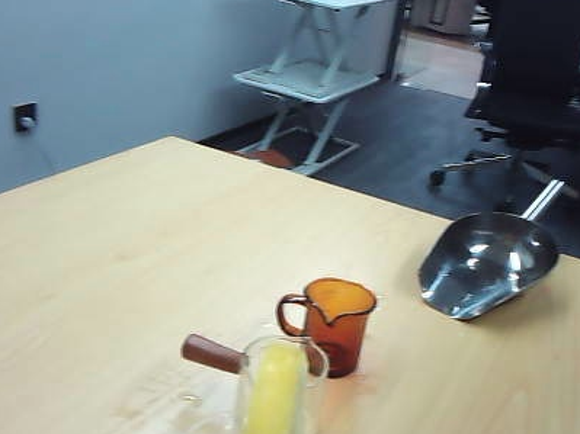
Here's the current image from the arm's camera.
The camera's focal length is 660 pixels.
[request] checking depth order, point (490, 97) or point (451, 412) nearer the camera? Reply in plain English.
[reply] In the comparison between point (490, 97) and point (451, 412), the closer to the camera is point (451, 412).
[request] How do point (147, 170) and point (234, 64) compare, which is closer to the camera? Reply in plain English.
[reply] Between point (147, 170) and point (234, 64), the lens is nearest to point (147, 170).
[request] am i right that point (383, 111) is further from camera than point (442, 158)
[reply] Yes
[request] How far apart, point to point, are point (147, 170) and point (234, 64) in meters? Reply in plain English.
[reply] Point (234, 64) lies at a distance from point (147, 170) of about 2.31 meters.
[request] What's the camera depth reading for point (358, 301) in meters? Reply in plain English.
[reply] As far as I can tell, point (358, 301) is 0.51 meters from the camera.
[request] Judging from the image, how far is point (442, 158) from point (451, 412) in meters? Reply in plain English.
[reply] A string stretched from point (442, 158) to point (451, 412) would measure 3.05 meters.
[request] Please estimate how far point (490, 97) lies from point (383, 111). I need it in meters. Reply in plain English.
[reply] The distance from point (490, 97) to point (383, 111) is 1.28 meters.
